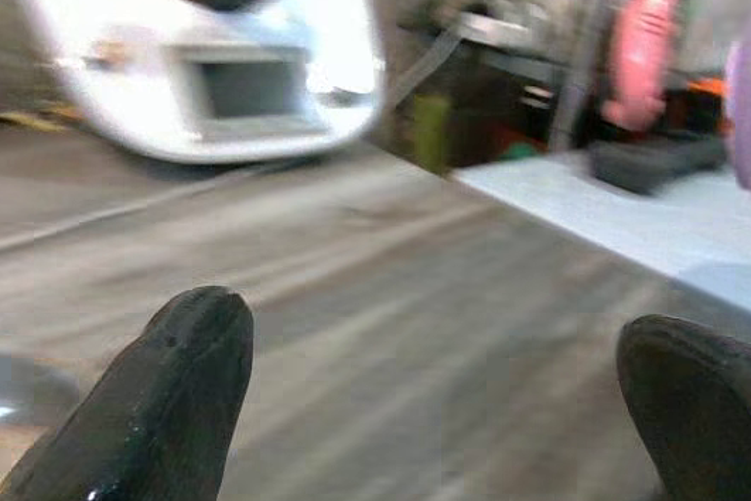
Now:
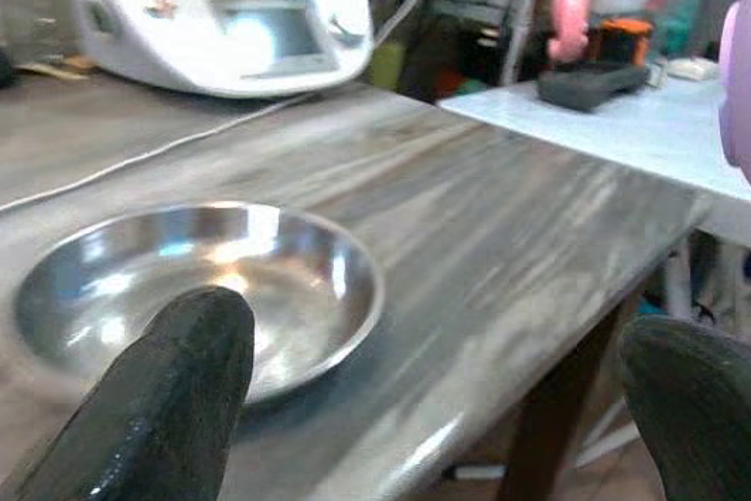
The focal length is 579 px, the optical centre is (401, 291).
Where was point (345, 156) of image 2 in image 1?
[287, 249]
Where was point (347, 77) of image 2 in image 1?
[338, 140]
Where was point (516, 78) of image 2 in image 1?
[569, 146]
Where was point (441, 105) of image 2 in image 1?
[458, 178]
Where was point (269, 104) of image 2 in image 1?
[237, 170]
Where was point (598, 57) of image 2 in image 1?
[677, 125]
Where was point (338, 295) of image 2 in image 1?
out of view
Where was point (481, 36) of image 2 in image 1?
[526, 94]
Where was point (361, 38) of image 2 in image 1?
[361, 96]
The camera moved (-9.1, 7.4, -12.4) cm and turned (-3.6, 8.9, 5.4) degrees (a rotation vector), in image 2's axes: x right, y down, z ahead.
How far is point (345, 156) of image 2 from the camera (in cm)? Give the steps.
Same point in image 1: (287, 249)
Lens distortion: small
With the camera's turn undone = (287, 249) rotated by (3.6, -8.9, -5.4) degrees = (183, 225)
Disparity in x = 183 - 345 = -162 px
Pixels from centre = 183 - 401 = -218 px
Depth = (focal length × move right - pixels from centre × move ahead) / disparity = (579 × (-9.1) - (-218) × (-12.4)) / (-162) = (-5268.9 - 2703.2) / (-162) = -7972.1 / (-162) = 49.2 cm
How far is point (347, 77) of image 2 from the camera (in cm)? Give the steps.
Same point in image 1: (338, 140)
Lens distortion: small
With the camera's turn undone = (338, 140) rotated by (3.6, -8.9, -5.4) degrees = (226, 106)
Disparity in x = 226 - 347 = -121 px
Pixels from centre = 226 - 401 = -175 px
Depth = (focal length × move right - pixels from centre × move ahead) / disparity = (579 × (-9.1) - (-175) × (-12.4)) / (-121) = (-5268.9 - 2170) / (-121) = -7438.9 / (-121) = 61.5 cm
